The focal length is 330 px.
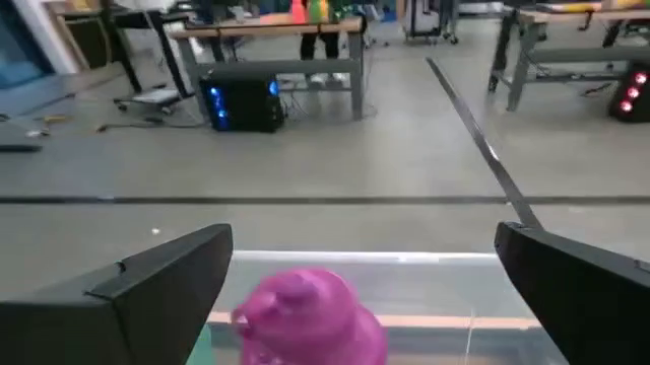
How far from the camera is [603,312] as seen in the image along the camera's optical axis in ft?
0.228

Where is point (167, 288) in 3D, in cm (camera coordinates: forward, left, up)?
(6.9, 3.4, -2.2)

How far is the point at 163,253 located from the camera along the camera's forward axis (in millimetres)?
79

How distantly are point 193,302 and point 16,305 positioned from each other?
0.142ft

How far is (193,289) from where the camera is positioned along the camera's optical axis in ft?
0.259

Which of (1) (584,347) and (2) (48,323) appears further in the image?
(1) (584,347)

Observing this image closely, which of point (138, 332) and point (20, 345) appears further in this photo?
point (138, 332)

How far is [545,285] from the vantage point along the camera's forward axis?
84 mm

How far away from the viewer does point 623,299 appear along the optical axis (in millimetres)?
65

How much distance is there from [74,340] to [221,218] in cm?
178.4

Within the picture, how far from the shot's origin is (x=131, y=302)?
0.059 meters

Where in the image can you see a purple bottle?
(306, 316)

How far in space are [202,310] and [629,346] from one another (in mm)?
93

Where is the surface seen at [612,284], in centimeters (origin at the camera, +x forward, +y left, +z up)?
(6.7, -5.7, -2.0)

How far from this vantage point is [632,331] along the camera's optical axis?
0.210 feet

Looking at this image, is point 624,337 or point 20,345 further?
point 624,337

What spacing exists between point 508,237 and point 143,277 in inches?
3.81

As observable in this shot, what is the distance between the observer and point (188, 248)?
8.2cm
